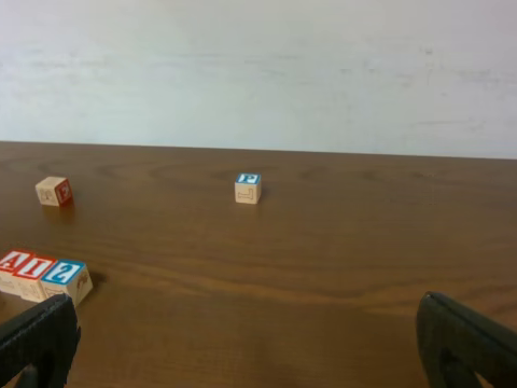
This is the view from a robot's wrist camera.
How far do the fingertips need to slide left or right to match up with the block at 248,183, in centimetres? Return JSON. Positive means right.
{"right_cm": 0.7}
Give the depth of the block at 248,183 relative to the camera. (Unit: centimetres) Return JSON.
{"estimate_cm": 45.9}
